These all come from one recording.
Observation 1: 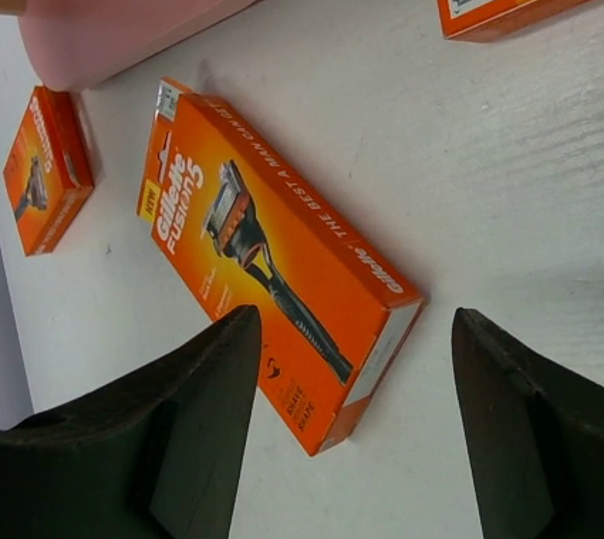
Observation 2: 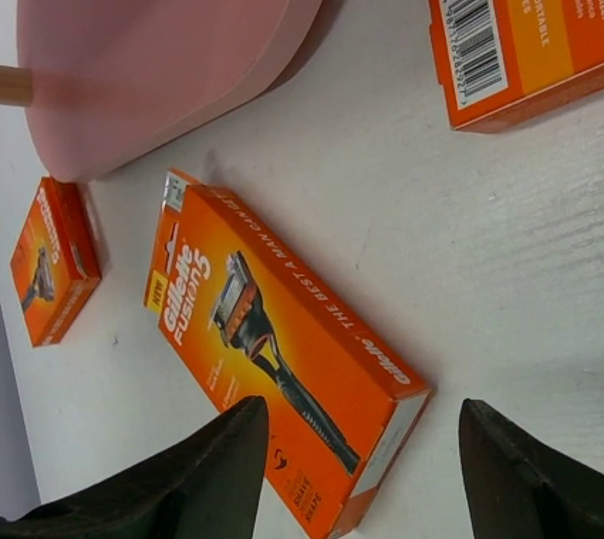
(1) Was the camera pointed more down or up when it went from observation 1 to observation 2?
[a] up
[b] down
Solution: a
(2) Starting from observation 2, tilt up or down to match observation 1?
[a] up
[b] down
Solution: b
